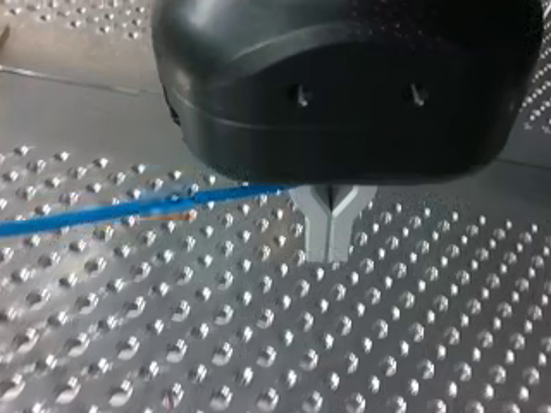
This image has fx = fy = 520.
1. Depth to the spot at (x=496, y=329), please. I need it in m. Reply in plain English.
Approximately 0.279m.
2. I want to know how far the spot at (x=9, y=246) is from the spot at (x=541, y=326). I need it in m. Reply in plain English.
approx 0.279m
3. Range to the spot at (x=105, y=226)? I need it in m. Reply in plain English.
The depth is 0.265m.
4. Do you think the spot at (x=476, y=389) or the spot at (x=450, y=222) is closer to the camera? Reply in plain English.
Pretty sure it's the spot at (x=476, y=389).
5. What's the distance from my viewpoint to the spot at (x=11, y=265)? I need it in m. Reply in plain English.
Around 0.237m.
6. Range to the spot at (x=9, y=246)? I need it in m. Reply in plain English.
The spot at (x=9, y=246) sits about 0.243m away.
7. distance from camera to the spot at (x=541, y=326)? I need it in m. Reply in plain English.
0.289m.
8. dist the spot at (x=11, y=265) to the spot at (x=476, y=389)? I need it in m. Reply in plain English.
It comes to 0.224m.
